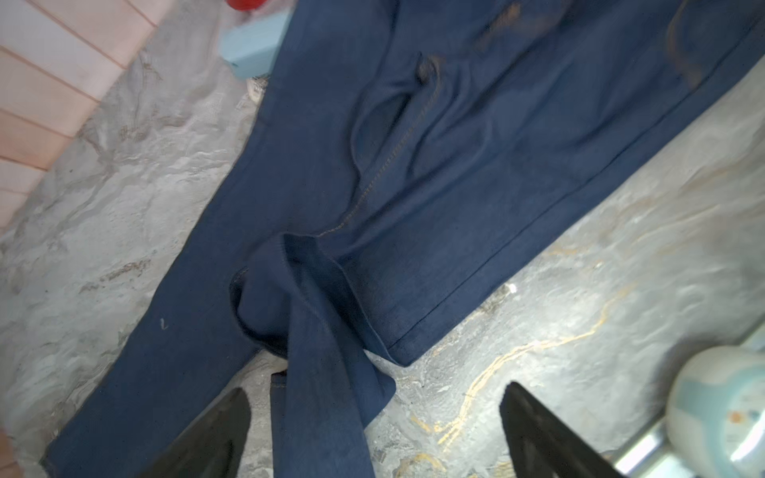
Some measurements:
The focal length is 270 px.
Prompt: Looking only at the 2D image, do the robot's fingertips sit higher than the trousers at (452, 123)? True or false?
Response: False.

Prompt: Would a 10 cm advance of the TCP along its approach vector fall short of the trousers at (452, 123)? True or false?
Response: True.

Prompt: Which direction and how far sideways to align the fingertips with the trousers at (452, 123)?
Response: Right 7.5 cm.

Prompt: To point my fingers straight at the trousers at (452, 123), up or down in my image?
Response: Up.

